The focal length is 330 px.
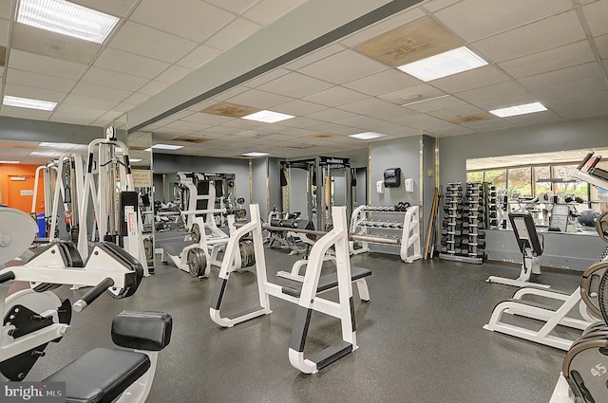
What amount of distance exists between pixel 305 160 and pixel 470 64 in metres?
4.78

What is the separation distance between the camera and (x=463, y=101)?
443cm

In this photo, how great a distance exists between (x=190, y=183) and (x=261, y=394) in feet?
15.8

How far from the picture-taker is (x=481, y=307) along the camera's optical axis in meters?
3.75

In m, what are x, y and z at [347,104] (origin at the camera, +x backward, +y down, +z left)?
(-4.52, -1.32, -0.59)

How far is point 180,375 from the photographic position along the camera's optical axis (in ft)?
7.98

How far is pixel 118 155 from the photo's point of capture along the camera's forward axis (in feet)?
18.1

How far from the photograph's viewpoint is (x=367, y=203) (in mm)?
9086

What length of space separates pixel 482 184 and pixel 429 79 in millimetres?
3672

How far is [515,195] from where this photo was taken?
266 inches

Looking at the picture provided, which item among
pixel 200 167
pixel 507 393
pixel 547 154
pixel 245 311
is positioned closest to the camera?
pixel 507 393

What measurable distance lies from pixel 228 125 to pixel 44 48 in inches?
113

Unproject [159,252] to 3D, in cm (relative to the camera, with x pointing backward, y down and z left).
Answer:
(-741, 115, 325)

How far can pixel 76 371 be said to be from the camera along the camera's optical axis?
58.5 inches

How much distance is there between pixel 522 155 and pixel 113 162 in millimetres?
6828

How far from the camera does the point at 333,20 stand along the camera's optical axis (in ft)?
8.04

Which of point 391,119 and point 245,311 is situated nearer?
point 245,311

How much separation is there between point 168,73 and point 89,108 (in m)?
2.13

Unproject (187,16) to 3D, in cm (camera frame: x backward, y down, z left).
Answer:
(-264, -148, 93)

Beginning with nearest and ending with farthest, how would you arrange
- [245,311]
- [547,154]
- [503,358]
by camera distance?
[503,358] → [245,311] → [547,154]

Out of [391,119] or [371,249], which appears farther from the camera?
[371,249]

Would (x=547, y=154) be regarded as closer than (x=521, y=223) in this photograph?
No

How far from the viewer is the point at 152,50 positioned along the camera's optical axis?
10.6 feet
